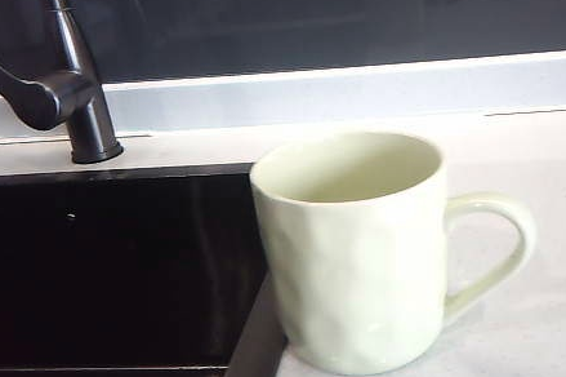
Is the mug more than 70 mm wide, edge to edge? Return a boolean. true
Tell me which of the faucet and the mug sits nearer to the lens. The mug, by the look of it.
